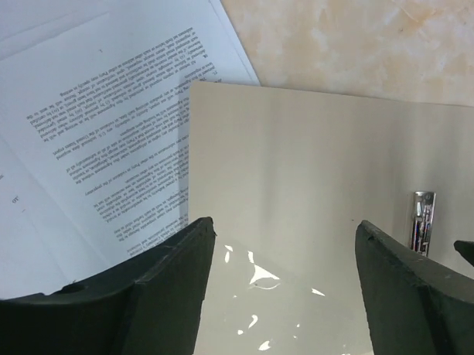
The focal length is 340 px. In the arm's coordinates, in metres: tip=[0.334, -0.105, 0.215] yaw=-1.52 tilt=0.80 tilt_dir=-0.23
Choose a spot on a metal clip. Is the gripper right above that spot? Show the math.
Metal clip: pixel (422, 197)
Spot straight below the gripper: (227, 184)
Gap right in the picture: about 0.234 m
Gap up in the picture: about -0.022 m
Picture right, in the arm's axes = (cos(yaw), sin(yaw)) = (cos(-1.52), sin(-1.52)) = (0.051, -0.999)
Picture up, in the arm's axes = (-sin(yaw), cos(yaw)) = (0.999, 0.051)
Move = gap right * picture right + gap up * picture up = 0.234 * (0.051, -0.999) + (-0.022) * (0.999, 0.051) = (-0.010, -0.235) m
Target = tip + move = (0.334, -0.105) + (-0.010, -0.235) = (0.324, -0.340) m
Distance to move = sqrt((-0.010)^2 + (-0.235)^2) = 0.235 m
Lined up (within 0.02 m)? 0.235 >= 0.02, so no
